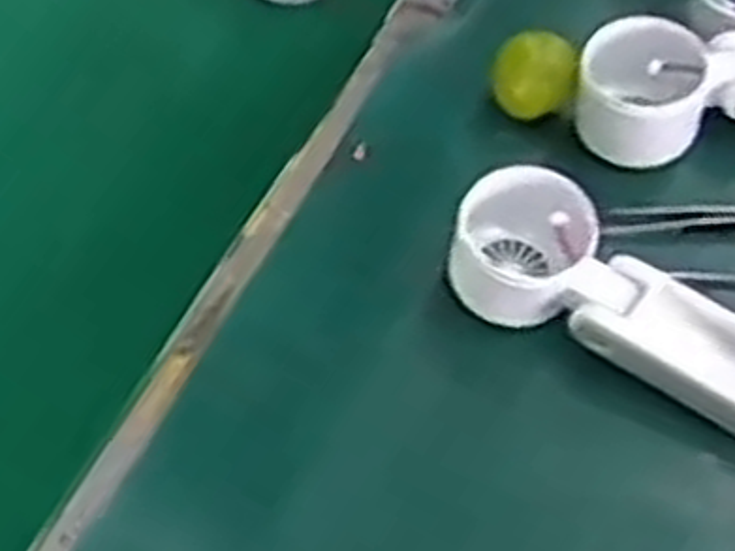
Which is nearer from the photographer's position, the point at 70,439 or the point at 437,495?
the point at 437,495

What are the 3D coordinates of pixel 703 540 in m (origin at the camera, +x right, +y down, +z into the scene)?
(0.135, 0.107, 0.562)

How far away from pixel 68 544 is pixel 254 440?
0.090m

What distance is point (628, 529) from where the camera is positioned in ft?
1.851

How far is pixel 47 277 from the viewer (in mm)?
1050

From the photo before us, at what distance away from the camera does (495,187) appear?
0.599 m

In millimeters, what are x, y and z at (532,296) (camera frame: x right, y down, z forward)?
(70, 9, 589)

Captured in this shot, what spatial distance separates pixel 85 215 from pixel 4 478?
0.809 feet

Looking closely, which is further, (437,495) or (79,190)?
(79,190)

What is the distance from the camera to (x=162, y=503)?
0.570 meters

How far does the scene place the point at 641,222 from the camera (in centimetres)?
64.2

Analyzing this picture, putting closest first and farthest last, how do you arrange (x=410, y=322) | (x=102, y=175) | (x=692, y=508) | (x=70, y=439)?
(x=692, y=508), (x=410, y=322), (x=102, y=175), (x=70, y=439)

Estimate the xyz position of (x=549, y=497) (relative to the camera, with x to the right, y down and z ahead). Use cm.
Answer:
(7.5, 9.2, 57.3)

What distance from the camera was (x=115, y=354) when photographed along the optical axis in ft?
3.580

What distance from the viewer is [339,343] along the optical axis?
2.035 feet

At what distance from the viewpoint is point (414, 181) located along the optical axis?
68.1 cm

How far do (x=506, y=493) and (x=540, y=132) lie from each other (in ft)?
0.646

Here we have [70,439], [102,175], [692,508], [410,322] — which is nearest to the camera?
[692,508]

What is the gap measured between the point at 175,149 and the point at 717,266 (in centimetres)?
47.7

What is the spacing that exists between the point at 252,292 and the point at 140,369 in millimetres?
492

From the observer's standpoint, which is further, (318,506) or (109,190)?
(109,190)

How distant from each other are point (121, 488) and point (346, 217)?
177mm

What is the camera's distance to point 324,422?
1.948ft
